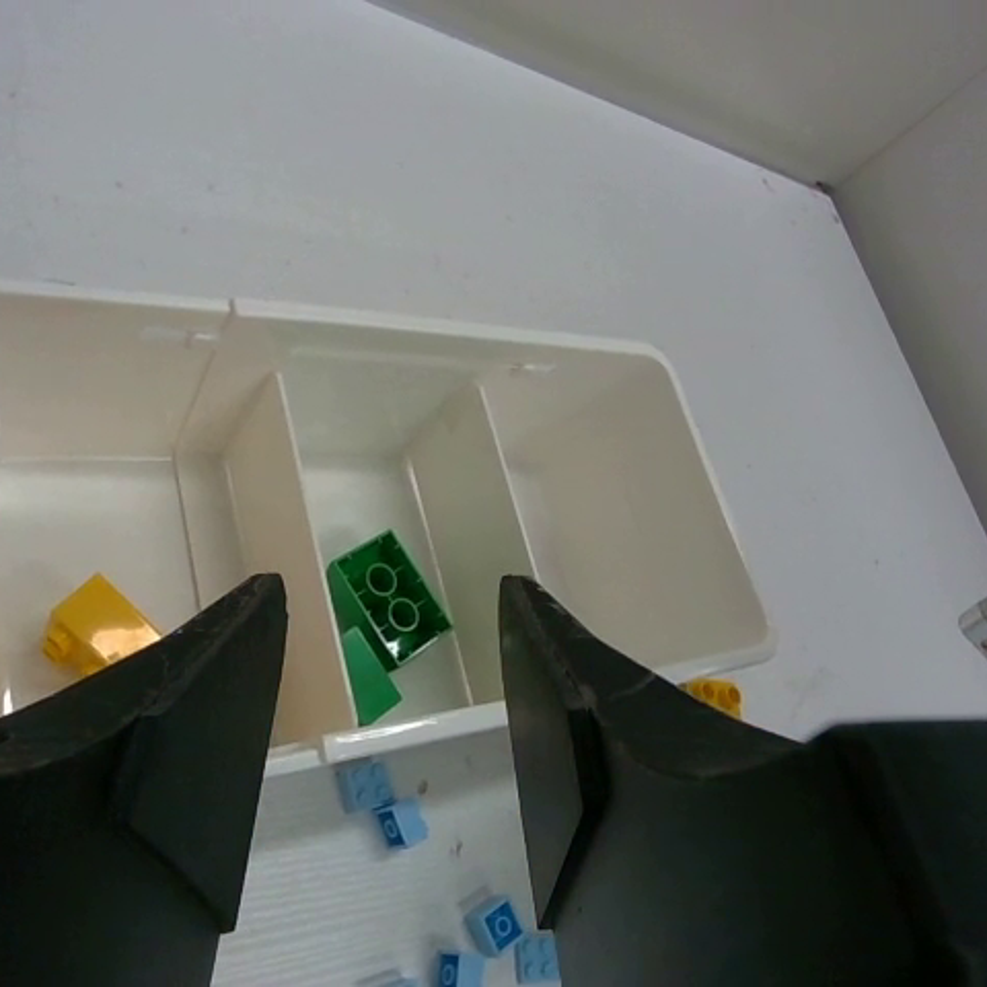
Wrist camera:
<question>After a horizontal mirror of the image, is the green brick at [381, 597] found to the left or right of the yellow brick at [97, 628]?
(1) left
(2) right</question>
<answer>(1) left</answer>
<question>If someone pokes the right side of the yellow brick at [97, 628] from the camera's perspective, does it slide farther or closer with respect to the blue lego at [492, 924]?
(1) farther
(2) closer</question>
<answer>(1) farther</answer>
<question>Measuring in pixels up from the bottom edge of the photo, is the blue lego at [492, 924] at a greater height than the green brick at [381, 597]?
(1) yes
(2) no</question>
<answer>(2) no</answer>
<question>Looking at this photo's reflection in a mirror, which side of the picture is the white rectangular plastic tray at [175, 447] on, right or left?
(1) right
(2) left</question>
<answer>(1) right</answer>
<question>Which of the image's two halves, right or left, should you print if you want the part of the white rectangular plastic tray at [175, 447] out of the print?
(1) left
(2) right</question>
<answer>(2) right</answer>
